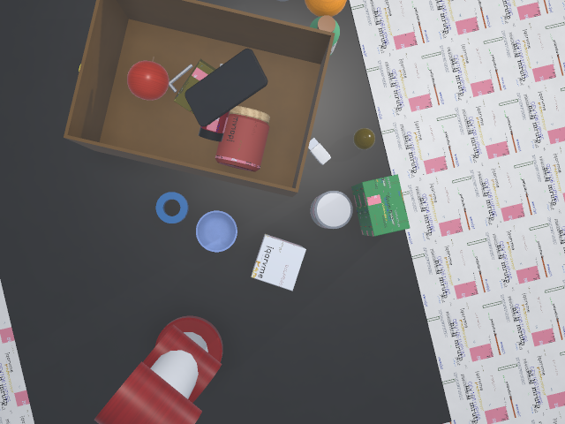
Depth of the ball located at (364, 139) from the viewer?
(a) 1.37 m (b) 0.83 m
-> (a)
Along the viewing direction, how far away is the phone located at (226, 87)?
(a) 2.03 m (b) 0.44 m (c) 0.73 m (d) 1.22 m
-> (d)
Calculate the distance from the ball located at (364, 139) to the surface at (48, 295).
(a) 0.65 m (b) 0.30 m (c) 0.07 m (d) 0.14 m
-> (a)
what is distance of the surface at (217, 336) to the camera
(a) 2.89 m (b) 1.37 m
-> (b)
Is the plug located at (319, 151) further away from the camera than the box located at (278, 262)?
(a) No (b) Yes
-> (b)
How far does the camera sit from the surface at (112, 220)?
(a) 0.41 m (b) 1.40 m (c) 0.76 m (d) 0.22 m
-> (b)
